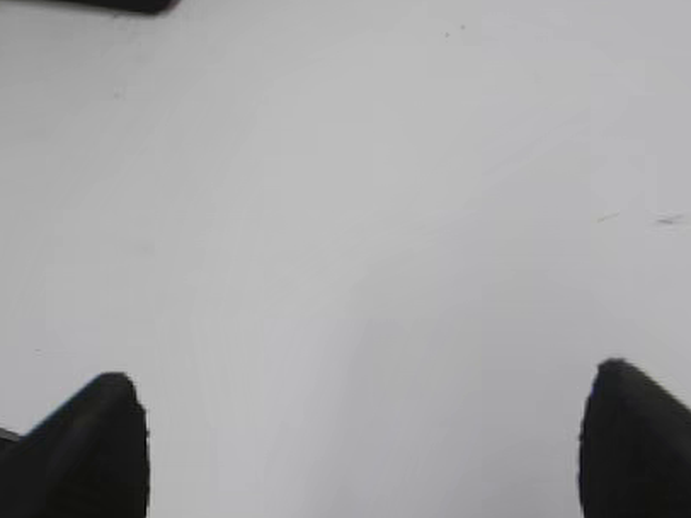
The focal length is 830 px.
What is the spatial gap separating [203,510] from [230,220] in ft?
0.427

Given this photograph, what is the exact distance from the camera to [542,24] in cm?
43.9

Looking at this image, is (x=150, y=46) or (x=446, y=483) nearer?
(x=446, y=483)

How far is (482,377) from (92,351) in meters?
0.162

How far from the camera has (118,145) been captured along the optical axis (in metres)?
0.407

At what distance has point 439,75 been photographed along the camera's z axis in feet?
1.390

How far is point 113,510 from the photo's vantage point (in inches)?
4.16

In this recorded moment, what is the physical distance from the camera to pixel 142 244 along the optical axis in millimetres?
379

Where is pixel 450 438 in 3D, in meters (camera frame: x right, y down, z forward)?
(0.041, 0.071, 0.329)

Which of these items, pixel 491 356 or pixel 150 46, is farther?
pixel 150 46

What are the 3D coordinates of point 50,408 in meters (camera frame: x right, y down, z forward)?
(-0.118, 0.060, 0.342)

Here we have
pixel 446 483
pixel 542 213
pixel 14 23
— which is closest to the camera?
pixel 446 483

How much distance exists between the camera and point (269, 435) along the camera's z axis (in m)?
0.333

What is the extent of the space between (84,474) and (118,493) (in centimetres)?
1.2

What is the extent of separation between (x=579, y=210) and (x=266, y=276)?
0.146 m

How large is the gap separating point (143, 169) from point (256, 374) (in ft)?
0.393

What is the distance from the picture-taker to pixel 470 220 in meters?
0.380

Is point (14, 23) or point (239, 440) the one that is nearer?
point (239, 440)

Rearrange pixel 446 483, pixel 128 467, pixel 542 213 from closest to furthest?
pixel 128 467 → pixel 446 483 → pixel 542 213

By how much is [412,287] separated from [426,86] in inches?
4.54

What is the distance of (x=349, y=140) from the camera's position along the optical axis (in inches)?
15.95

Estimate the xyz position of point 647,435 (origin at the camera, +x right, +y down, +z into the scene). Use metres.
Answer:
(0.035, 0.020, 0.096)

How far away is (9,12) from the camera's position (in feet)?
1.480
